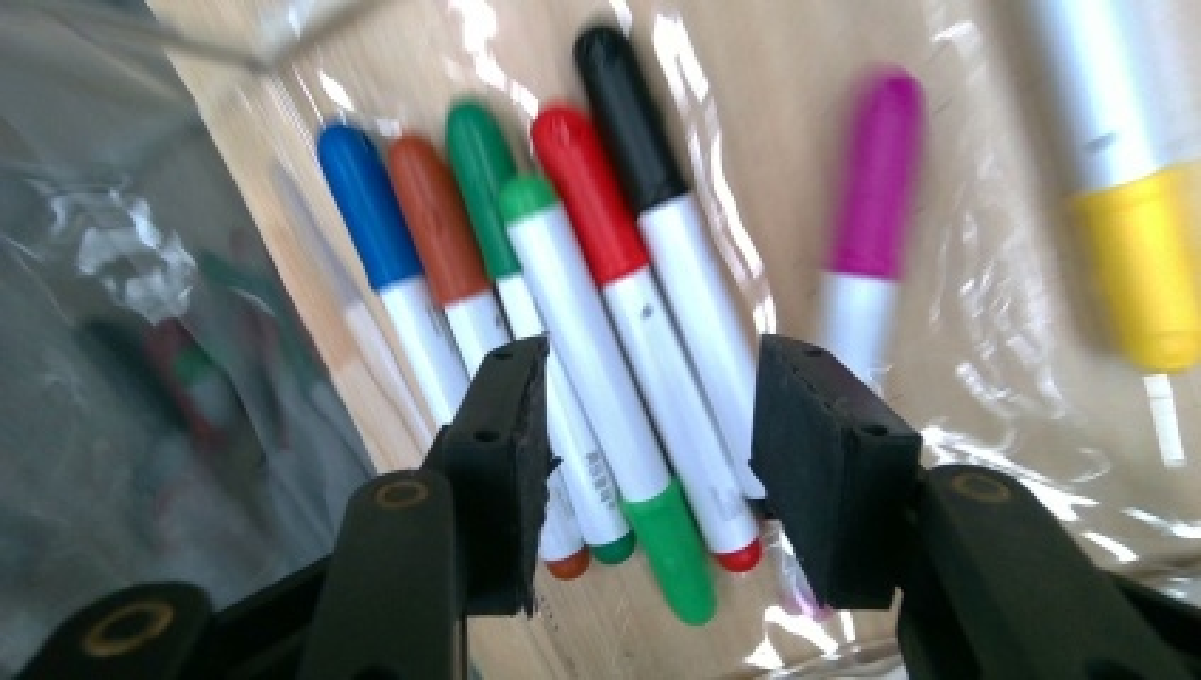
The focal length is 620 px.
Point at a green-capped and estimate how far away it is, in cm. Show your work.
Pixel: (477, 148)
Endpoints: (463, 104), (518, 271)
Size in the image = √((518 - 463)² + (271 - 104)²) = 176 px
True size ≈ 4.4 cm
Distance from the camera = focal length · true size / size in the image = 620 · 4.4 / 176 = 15.5 cm
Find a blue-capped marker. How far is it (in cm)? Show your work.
Pixel: (352, 165)
Endpoints: (369, 282), (419, 260)
Size in the image = √((419 - 369)² + (282 - 260)²) = 55 px
True size ≈ 1.5 cm
Distance from the camera = focal length · true size / size in the image = 620 · 1.5 / 55 = 16.9 cm
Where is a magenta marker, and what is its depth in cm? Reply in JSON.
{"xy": [862, 279], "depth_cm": 14.8}
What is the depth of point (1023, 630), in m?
0.05
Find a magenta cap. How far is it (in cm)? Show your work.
Pixel: (890, 103)
Endpoints: (865, 272), (897, 68)
Size in the image = √((897 - 865)² + (272 - 68)²) = 206 px
True size ≈ 4.8 cm
Distance from the camera = focal length · true size / size in the image = 620 · 4.8 / 206 = 14.4 cm
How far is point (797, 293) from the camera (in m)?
0.16
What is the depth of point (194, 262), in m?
0.21
